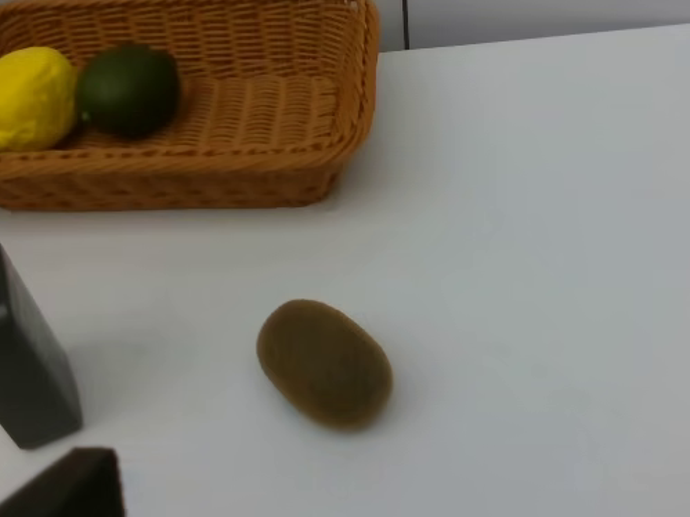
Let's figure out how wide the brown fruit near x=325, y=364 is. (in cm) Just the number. 5
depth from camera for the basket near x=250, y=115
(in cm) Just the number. 64
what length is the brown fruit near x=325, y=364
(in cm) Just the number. 8
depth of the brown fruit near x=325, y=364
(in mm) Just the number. 426
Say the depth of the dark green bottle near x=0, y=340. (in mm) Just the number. 381
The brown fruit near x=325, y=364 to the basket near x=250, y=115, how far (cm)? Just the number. 28
